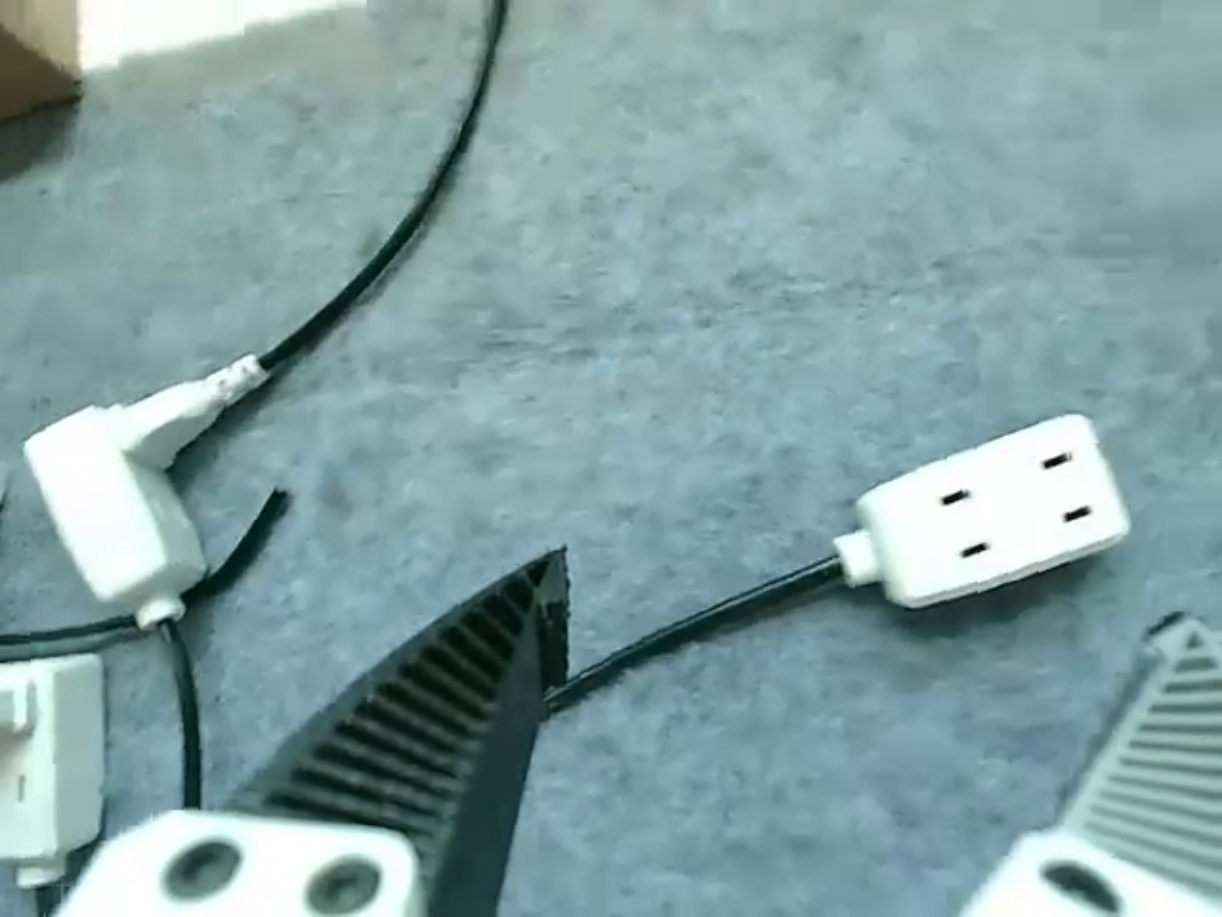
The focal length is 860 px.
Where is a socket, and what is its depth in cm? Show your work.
Location: (993, 512)
Endpoints: (954, 456), (1001, 583)
Apparent span = sqrt((1001 - 954)^2 + (583 - 456)^2) = 135 px
Real span: about 2.8 cm
Distance from the camera = focal length * real span / apparent span = 860 * 2.8 / 135 = 17.8 cm
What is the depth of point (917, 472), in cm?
18.8
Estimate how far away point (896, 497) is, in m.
0.188
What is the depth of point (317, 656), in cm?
22.7
